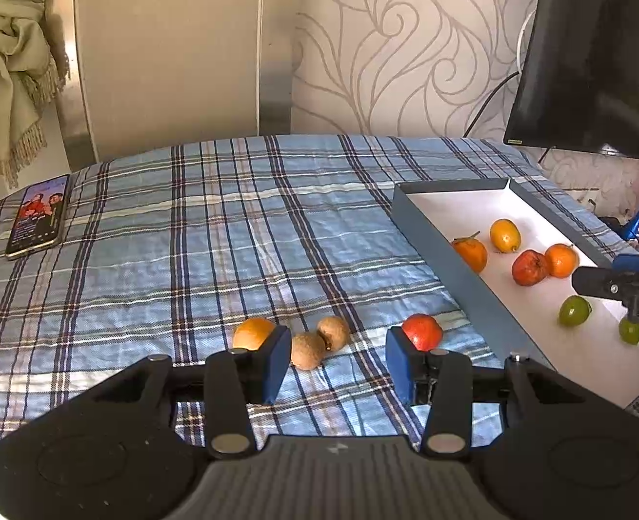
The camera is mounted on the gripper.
closer to viewer the red apple seen at (421, 331) vs the dark TV seen at (598, 56): the red apple
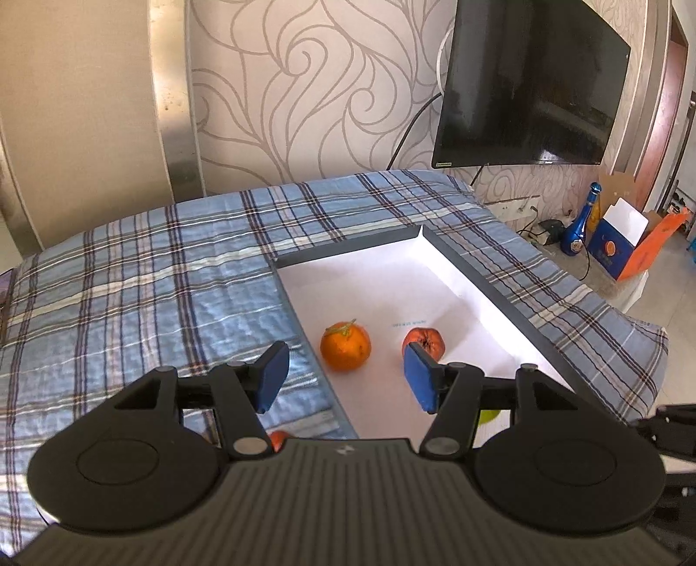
closer to viewer pixel (359, 398) vs pixel (465, 210): pixel (359, 398)
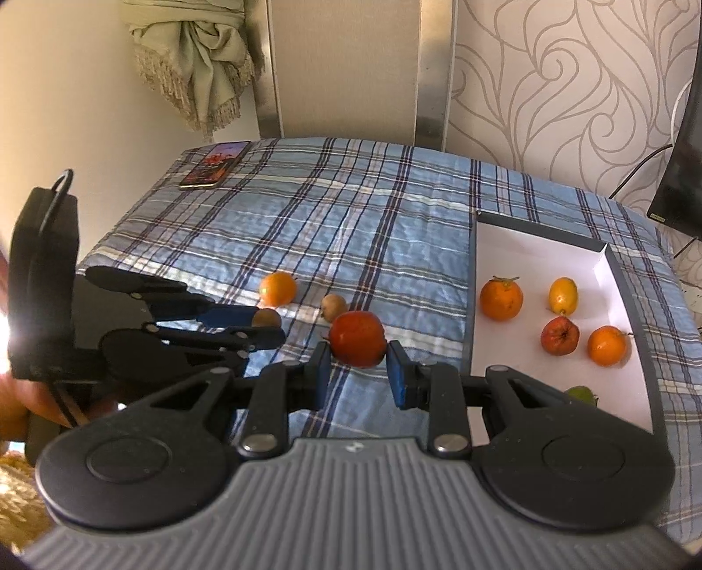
closer to viewer the tray seen at (472, 281) vs pixel (252, 20): the tray seen at (472, 281)
